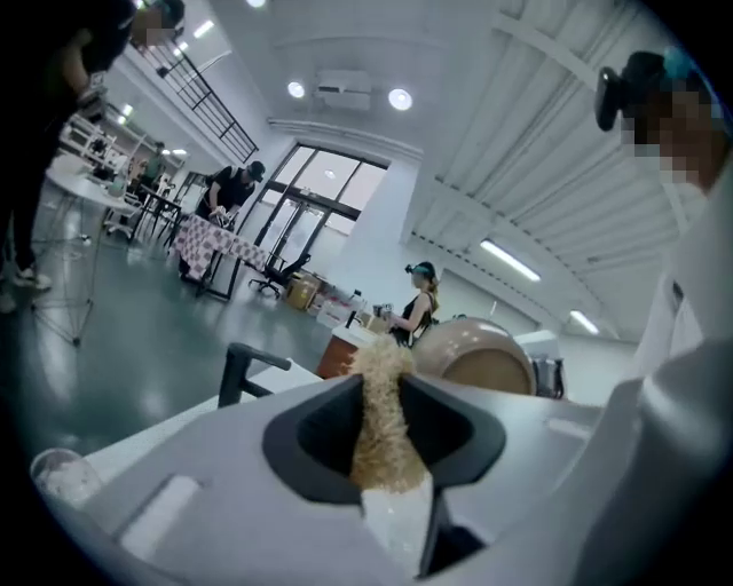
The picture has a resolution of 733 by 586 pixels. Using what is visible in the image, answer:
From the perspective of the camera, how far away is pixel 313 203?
14.327ft

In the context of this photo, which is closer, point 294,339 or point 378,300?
point 294,339

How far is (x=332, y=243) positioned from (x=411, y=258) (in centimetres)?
202.7

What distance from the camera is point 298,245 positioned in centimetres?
428.8

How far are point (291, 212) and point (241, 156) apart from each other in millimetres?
2677

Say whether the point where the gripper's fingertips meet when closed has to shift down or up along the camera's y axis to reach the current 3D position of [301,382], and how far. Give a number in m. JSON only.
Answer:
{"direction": "down", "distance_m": 0.248}

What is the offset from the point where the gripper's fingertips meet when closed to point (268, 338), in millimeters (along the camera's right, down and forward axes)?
(-1086, 443, 1448)

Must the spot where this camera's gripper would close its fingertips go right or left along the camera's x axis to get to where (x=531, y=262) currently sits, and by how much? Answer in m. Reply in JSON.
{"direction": "right", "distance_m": 2.667}

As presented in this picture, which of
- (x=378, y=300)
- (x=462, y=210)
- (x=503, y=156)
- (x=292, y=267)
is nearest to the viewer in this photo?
(x=503, y=156)

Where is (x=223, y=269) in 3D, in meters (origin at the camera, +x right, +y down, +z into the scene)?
(-2.770, -0.366, 2.569)

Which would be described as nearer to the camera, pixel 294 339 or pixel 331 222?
pixel 294 339

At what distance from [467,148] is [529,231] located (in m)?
1.516

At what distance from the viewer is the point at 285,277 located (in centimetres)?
311.7

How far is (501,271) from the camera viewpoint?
3.436m

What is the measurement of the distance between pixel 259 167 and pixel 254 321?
5.713 ft

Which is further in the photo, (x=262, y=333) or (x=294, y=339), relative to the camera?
(x=294, y=339)

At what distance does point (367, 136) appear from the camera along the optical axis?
3.831 meters

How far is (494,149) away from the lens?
1.188 meters

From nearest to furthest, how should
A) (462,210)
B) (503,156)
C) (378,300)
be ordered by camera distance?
1. (503,156)
2. (462,210)
3. (378,300)

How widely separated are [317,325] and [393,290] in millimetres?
1852

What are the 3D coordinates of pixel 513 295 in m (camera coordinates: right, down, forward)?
(3.691, 0.173, 3.877)

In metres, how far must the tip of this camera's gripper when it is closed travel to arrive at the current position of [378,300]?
3.756

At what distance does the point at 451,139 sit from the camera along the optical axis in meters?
1.270

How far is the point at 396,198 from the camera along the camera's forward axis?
4032mm

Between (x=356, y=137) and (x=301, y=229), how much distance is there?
10.168 ft

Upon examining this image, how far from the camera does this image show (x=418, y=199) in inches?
89.43

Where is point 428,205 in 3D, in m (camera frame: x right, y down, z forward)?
(0.893, -1.393, 2.626)
